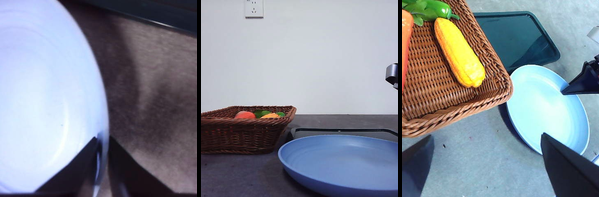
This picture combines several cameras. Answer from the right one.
| TCP line-up move for the corn at column 459, row 53 | left by 0.046 metres / up by 0.016 metres |
| required lateral move for the wicker basket at column 445, row 104 | left |
| TCP approach offset of the corn at column 459, row 53 | 0.210 metres |
